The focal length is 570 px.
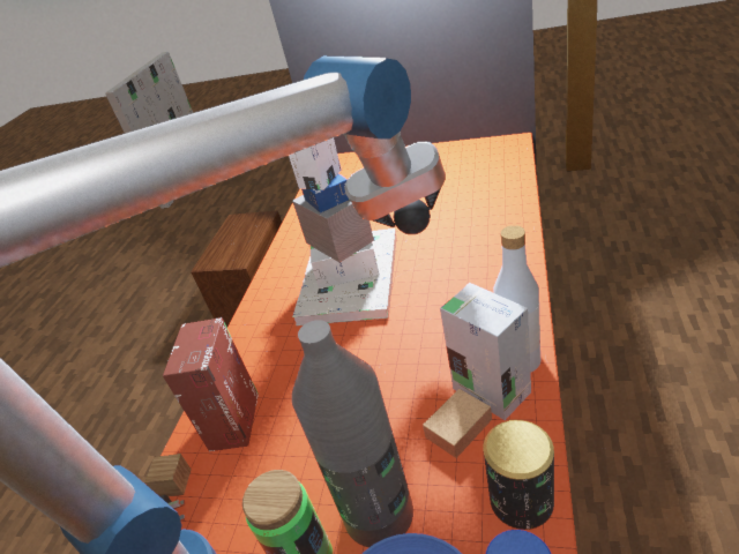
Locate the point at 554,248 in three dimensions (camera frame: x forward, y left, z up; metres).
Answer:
(2.209, -0.724, 0.111)

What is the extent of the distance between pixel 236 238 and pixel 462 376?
125.7 cm

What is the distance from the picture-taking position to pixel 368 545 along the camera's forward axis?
66.3cm

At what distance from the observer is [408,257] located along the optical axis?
3.637 ft

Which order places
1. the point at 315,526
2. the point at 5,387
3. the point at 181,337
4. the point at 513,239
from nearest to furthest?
the point at 5,387 → the point at 315,526 → the point at 513,239 → the point at 181,337

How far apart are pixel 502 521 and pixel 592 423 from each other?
3.397 ft

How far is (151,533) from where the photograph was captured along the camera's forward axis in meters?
0.564

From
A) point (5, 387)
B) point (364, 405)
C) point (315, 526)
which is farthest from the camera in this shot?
point (315, 526)

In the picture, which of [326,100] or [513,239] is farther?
[513,239]

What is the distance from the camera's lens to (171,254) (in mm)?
2773

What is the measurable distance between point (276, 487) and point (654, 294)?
169.6 cm

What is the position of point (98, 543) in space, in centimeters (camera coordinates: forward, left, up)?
(53.6, 25.6, -25.2)

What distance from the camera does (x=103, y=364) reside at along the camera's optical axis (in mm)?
2205

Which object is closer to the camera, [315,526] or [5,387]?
[5,387]

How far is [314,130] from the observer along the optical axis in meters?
0.573

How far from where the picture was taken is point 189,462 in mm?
820

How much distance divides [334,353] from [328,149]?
0.503 meters

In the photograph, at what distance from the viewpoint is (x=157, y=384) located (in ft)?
6.720

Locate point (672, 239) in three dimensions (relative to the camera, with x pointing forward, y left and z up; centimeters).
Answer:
(211.2, -113.2, 14.0)

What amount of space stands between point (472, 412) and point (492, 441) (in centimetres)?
13.5

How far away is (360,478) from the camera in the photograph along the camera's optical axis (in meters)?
0.580

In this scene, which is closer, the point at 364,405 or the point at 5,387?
the point at 5,387

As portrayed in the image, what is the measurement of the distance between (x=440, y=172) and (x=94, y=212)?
0.459 meters
